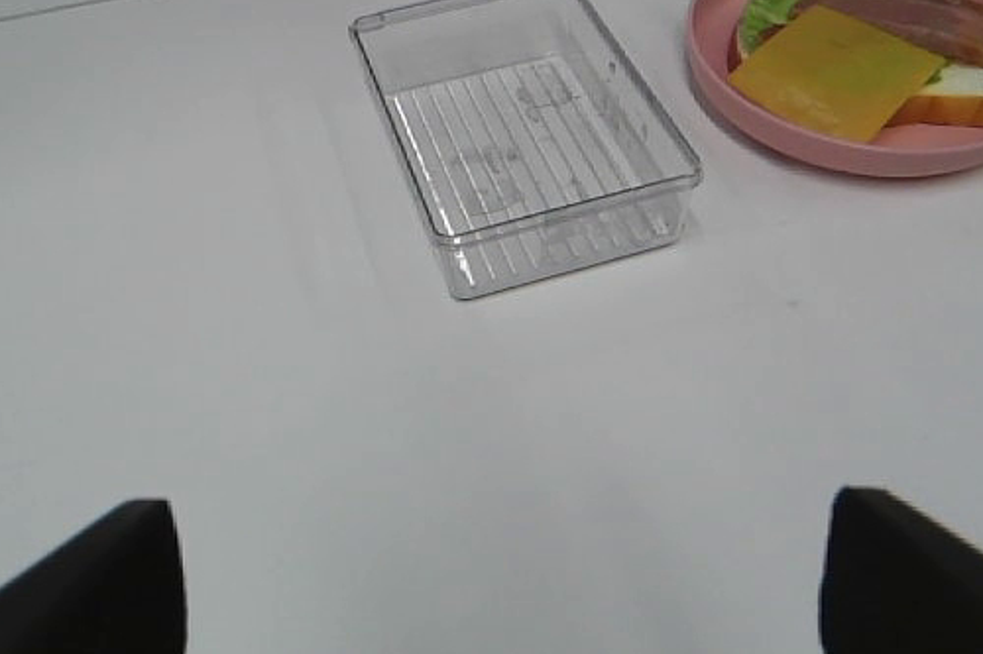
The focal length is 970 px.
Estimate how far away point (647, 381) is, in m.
0.437
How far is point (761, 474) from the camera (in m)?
0.404
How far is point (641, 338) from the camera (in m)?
0.453
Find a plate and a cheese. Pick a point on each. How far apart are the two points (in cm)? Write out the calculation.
Plate: pixel (921, 148), depth ≈ 49.5 cm
Cheese: pixel (832, 73), depth ≈ 53.3 cm
Offset across the image ≈ 5.7 cm
Depth offset = 53.3 - 49.5 = 3.8 cm
Total distance = √(offset across the image² + depth offset²) = √(5.7² + 3.8²) = 6.9 cm
